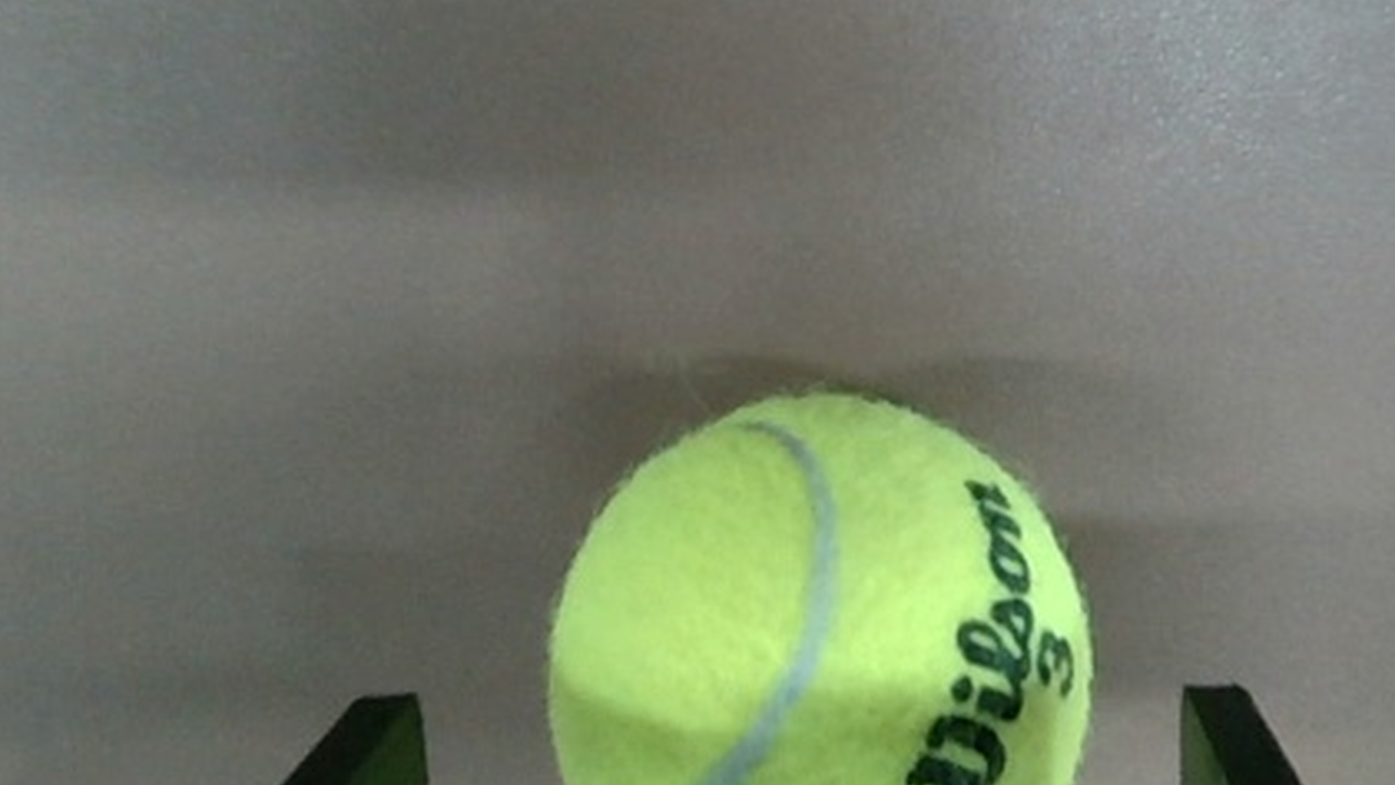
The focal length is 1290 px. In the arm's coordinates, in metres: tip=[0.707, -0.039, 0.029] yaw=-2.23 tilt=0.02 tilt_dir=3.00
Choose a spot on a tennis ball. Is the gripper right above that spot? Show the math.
Tennis ball: pixel (826, 664)
Going straight down, the gripper lands at: (805, 713)
Gap right in the image ≈ 0.004 m
Gap up in the image ≈ 0.017 m
Image right, in the arm's axes = (cos(yaw), sin(yaw)) = (cos(-2.23), sin(-2.23)) = (-0.612, -0.790)
Image up, in the arm's axes = (-sin(yaw), cos(yaw)) = (0.790, -0.612)
Move = gap right · image right + gap up · image up = 0.004 · (-0.612, -0.790) + 0.017 · (0.790, -0.612) = (0.011, -0.014) m
Goal = tip + move = (0.707, -0.039) + (0.011, -0.014) = (0.718, -0.053) m
Length of the move = √(0.011² + (-0.014)²) = 0.018 m
Lined up (within 0.02 m)? 0.018 < 0.02, so yes
